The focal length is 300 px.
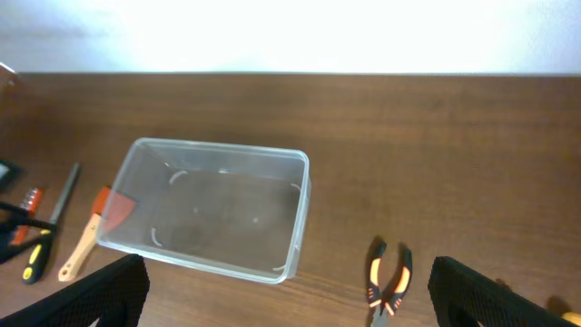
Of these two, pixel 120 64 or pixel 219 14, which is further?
pixel 120 64

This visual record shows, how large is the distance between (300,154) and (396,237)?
193 millimetres

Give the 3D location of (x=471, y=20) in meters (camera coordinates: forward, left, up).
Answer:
(0.435, -0.274, 0.212)

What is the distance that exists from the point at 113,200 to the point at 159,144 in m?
0.115

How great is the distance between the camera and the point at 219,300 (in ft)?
1.535

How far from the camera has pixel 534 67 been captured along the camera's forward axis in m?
0.491

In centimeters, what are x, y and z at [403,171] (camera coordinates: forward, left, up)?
(48.7, -19.2, -1.4)

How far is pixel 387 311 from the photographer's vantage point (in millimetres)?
398

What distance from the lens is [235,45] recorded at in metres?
0.590

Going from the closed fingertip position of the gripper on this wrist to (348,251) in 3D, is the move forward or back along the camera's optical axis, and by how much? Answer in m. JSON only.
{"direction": "forward", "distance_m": 0.360}

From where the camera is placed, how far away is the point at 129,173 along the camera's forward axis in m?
0.497

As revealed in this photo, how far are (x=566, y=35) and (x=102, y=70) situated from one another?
96.9cm

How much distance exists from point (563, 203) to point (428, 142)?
198 millimetres

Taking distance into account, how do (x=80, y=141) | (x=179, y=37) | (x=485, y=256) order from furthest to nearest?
1. (x=80, y=141)
2. (x=179, y=37)
3. (x=485, y=256)

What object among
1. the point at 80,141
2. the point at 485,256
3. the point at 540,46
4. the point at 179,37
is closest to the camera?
the point at 485,256

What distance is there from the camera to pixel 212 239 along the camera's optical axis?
513 mm

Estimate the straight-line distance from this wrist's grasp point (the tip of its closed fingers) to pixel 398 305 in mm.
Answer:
387

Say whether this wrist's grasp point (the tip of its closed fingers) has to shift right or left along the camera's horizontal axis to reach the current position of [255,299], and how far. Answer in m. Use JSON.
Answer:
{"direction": "left", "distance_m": 0.050}

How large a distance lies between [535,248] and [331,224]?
28.0cm

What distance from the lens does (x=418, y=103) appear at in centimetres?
53.2

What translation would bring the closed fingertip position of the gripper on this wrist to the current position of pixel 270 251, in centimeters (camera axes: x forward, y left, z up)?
(38.7, 2.7, -11.0)

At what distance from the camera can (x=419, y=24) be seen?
45.9 centimetres

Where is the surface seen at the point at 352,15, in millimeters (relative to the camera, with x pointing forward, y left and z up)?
(470, -104, 236)

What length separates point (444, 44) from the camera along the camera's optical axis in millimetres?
487

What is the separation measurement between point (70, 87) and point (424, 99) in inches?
34.83

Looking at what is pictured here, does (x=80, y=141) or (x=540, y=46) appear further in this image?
(x=80, y=141)

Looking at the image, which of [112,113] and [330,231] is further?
[112,113]
